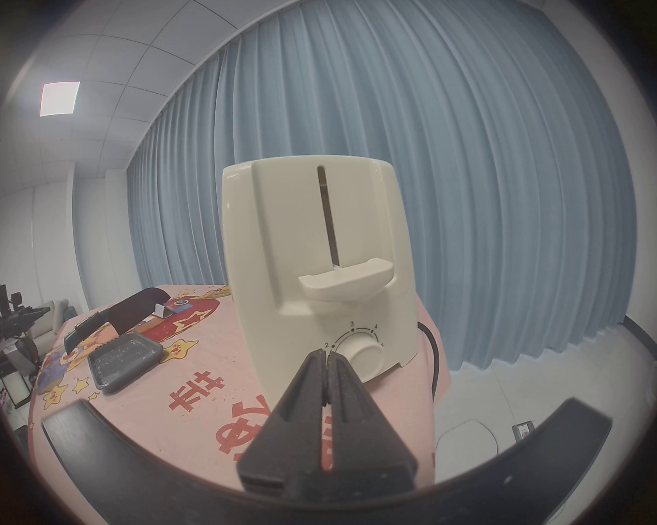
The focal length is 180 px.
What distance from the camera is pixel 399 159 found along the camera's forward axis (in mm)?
737

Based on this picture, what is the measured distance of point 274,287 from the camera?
89 mm

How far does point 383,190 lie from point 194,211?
1.688 metres

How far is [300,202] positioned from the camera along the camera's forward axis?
0.305 ft

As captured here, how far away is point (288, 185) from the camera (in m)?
0.090

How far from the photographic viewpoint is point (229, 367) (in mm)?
155

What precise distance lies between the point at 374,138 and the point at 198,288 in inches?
38.87

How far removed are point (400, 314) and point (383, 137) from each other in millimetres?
910

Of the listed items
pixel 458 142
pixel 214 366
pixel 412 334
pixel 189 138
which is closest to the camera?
pixel 412 334

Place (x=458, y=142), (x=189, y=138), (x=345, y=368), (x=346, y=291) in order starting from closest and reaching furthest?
1. (x=345, y=368)
2. (x=346, y=291)
3. (x=458, y=142)
4. (x=189, y=138)

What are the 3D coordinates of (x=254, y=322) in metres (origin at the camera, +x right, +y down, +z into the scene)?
(-0.040, 0.032, 0.088)

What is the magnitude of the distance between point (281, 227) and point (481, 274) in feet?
3.251

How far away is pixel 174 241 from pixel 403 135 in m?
2.152

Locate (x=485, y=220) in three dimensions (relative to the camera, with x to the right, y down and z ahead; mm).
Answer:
(728, -192, 644)

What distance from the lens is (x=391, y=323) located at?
0.380ft

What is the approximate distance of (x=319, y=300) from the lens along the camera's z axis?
0.290ft

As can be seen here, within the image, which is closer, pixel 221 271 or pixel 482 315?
pixel 482 315

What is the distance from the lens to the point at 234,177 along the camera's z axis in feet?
0.264

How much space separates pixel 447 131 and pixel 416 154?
20.1cm

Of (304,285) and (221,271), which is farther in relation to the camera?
(221,271)

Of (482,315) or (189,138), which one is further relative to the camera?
(189,138)

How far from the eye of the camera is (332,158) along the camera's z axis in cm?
9.9

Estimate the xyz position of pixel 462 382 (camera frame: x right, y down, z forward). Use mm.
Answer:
(750, 673, 720)
